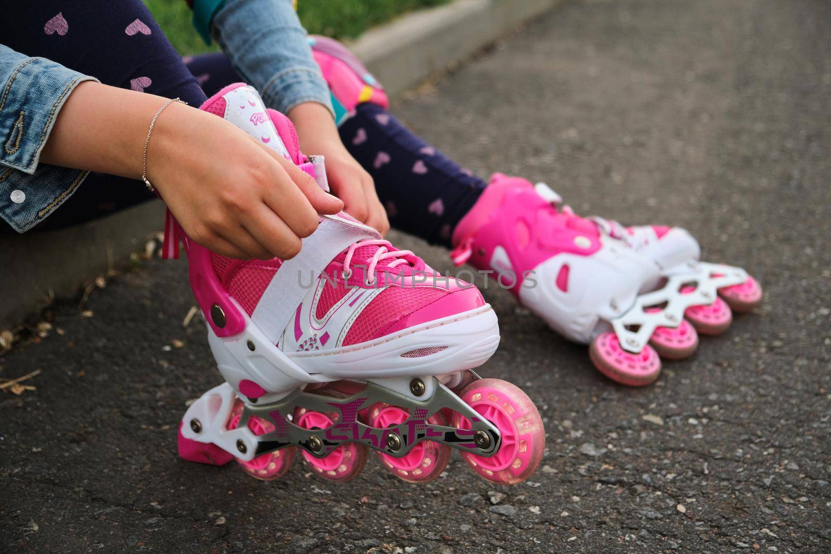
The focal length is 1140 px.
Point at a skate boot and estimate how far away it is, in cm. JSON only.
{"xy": [347, 354], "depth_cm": 77.5}
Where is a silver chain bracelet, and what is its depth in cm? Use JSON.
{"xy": [148, 142], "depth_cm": 69.7}
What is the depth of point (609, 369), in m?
1.01
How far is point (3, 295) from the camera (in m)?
1.05
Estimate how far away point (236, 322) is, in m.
0.80
